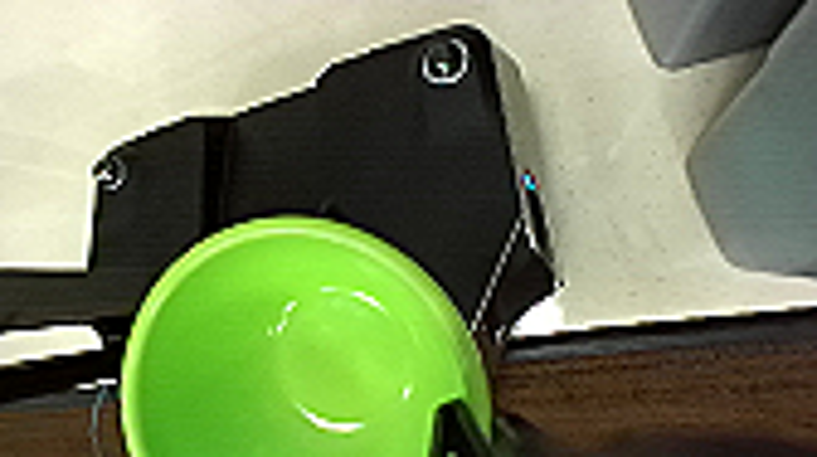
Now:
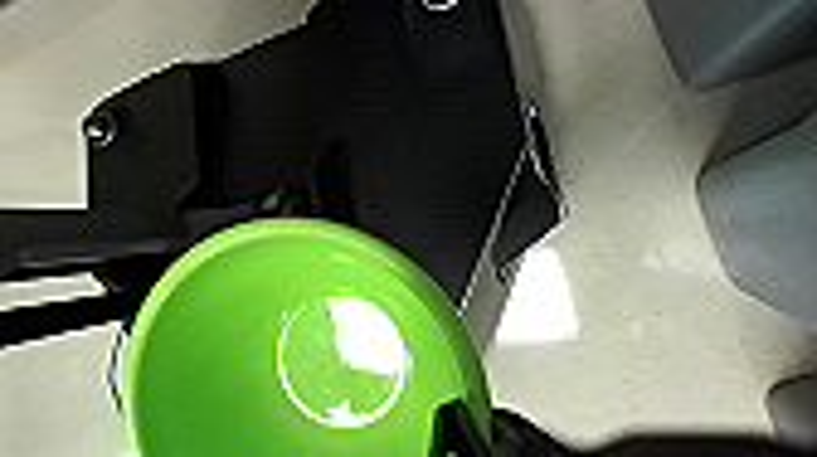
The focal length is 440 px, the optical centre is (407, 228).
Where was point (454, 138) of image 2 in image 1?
[451, 205]
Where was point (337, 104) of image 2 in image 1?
[341, 166]
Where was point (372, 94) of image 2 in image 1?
[374, 159]
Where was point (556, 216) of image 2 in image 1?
[551, 286]
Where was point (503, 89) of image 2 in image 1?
[500, 161]
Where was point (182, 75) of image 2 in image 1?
[193, 128]
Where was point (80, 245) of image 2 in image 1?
[77, 303]
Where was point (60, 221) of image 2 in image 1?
[61, 278]
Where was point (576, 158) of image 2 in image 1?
[572, 223]
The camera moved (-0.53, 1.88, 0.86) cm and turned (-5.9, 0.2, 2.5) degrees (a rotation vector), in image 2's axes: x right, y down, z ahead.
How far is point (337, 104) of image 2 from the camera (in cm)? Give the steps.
In image 1: (341, 166)
Lens distortion: small
With the camera's turn undone = (341, 166) rotated by (5.9, -0.2, -2.5) degrees = (334, 122)
Parallax in y = 122 - 104 = 18 px
Pixels from centre = 122 - 228 = -106 px
Depth = (focal length · move down - pixels from centre · move ahead) / parallax = (440 · 1.88 - (-106) · 0.86) / 18 = (827.2 - (-91.16)) / 18 = 918.36 / 18 = 51.0 cm
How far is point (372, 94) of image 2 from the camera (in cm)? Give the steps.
In image 1: (374, 159)
Lens distortion: small
With the camera's turn undone = (374, 159) rotated by (5.9, -0.2, -2.5) degrees = (368, 113)
Parallax in y = 113 - 94 = 19 px
Pixels from centre = 113 - 228 = -115 px
Depth = (focal length · move down - pixels from centre · move ahead) / parallax = (440 · 1.88 - (-115) · 0.86) / 19 = (827.2 - (-98.9)) / 19 = 926.1 / 19 = 48.7 cm
